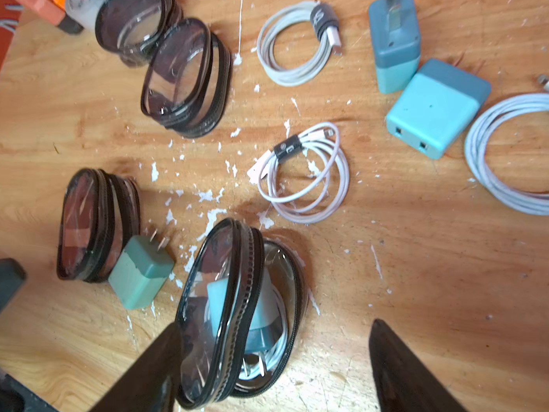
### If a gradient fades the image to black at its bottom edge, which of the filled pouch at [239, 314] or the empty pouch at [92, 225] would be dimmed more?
the filled pouch

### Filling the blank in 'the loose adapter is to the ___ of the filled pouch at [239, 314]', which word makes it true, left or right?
left

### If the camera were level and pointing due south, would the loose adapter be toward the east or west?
east

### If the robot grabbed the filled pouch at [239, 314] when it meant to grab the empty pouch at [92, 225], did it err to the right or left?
right

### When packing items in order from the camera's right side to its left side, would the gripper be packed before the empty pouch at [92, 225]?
yes

